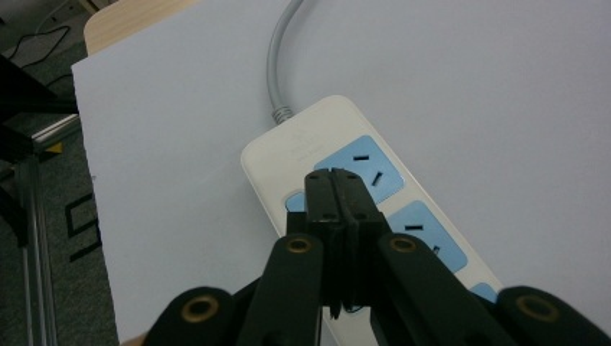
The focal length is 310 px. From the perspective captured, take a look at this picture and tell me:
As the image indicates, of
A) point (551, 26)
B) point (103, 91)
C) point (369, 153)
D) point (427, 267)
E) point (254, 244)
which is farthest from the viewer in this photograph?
point (103, 91)

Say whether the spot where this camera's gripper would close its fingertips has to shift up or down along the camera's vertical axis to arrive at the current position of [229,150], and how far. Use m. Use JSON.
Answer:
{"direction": "up", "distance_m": 0.023}

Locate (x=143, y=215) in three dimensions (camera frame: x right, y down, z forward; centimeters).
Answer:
(-10.6, 2.7, 20.3)

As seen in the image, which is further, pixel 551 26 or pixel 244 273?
pixel 551 26

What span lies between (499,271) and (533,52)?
0.464ft

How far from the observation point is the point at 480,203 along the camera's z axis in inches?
6.64

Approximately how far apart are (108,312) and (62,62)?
4.022 feet

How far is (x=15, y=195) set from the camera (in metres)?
1.084

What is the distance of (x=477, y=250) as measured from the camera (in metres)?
0.160

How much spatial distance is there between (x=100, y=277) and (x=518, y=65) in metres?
1.132

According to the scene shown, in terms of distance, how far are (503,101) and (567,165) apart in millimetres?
49

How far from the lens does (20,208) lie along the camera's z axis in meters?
1.029

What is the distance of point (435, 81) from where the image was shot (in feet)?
0.662

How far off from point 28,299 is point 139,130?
1.033 metres

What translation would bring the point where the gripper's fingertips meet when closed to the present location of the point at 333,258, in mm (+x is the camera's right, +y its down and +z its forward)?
(-2, 14, -33)

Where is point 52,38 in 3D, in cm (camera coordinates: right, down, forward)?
(-126.9, -67.8, 155.7)

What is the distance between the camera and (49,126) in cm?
121.5

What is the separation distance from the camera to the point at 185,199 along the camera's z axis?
20.2 cm

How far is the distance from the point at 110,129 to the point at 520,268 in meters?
0.281

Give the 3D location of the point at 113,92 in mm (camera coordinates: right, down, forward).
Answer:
(-156, -65, 251)

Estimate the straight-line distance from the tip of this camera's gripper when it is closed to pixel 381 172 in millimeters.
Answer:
48

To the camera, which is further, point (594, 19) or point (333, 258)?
point (594, 19)

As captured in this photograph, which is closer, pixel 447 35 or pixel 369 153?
pixel 369 153

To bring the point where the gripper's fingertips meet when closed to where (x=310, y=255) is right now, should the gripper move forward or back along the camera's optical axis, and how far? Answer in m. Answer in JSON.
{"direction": "back", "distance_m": 0.045}

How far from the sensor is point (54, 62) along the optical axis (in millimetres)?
1474

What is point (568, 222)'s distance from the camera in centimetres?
15.8

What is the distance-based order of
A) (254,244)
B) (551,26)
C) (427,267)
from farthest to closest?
(551,26), (254,244), (427,267)
